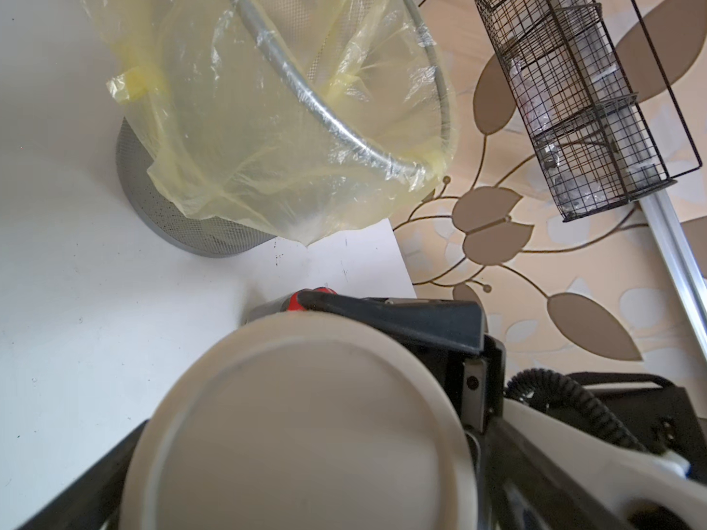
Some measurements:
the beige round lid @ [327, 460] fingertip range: 0.8 inches
